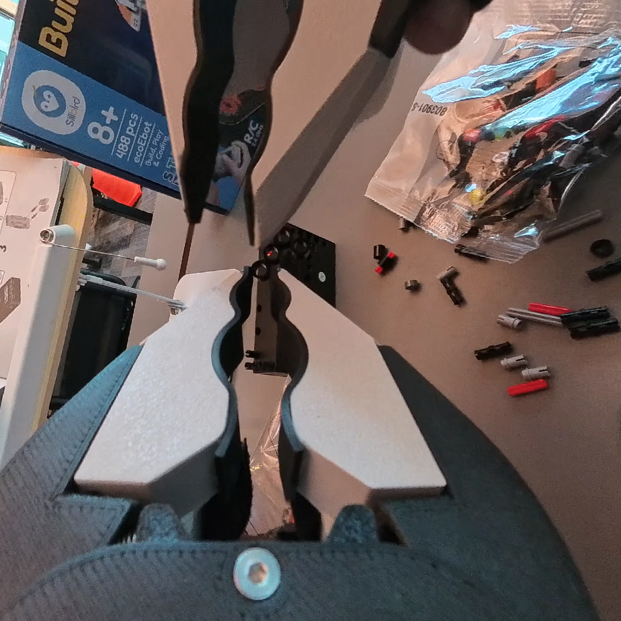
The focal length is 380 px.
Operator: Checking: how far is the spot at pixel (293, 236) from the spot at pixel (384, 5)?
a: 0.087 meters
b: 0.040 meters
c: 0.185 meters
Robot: c: 0.185 meters
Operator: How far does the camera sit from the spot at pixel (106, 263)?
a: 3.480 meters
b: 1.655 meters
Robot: a: 3.480 meters
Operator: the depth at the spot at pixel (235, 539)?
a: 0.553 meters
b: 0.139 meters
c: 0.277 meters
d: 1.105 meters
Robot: c: 0.277 meters
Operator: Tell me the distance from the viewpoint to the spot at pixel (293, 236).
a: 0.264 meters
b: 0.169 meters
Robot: a: 0.264 meters
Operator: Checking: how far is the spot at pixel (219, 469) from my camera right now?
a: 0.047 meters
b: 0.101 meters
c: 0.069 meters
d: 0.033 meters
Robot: c: 0.069 meters
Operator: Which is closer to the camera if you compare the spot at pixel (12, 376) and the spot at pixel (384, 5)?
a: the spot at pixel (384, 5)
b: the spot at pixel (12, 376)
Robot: a: the spot at pixel (384, 5)
